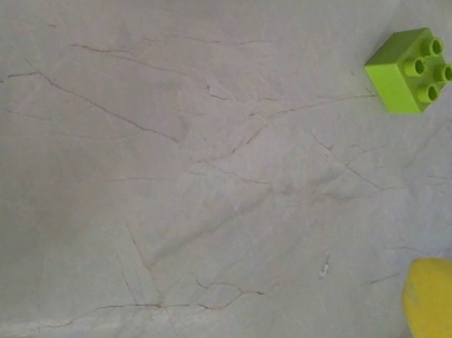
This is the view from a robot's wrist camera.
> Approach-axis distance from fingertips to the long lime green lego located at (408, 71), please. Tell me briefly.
Something like 12.8 cm.
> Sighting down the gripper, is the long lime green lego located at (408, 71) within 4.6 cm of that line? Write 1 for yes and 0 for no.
0
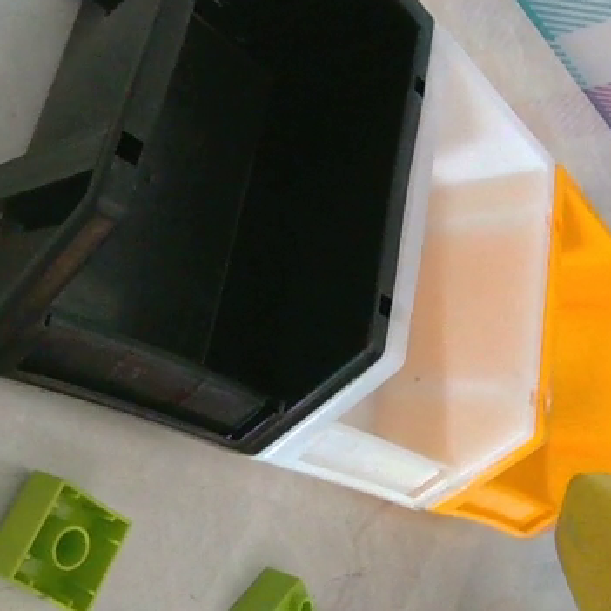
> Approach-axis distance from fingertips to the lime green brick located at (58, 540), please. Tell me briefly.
Something like 7.8 cm.
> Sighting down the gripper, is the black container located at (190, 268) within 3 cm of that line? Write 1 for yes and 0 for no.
0
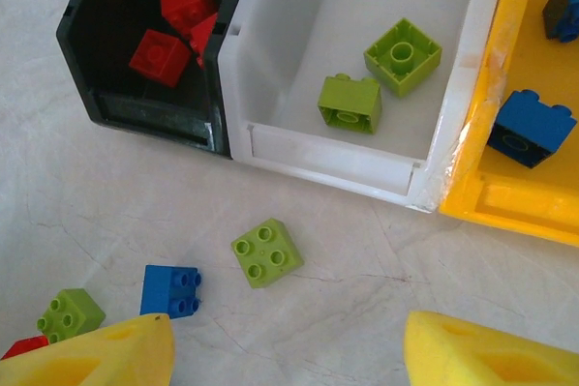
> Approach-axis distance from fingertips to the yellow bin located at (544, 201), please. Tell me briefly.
Something like 8.0 cm.
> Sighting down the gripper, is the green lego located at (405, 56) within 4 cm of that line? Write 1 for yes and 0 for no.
0
